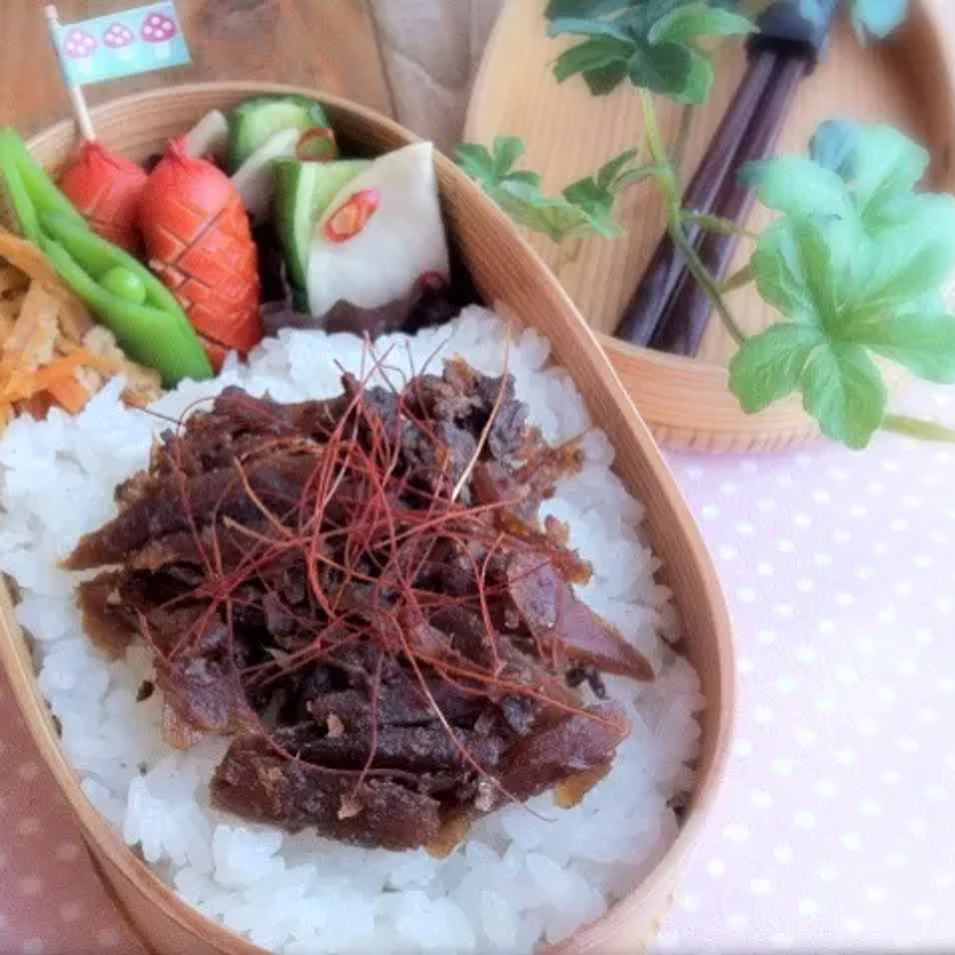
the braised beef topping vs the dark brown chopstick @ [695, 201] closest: The braised beef topping.
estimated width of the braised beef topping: 3.4 inches.
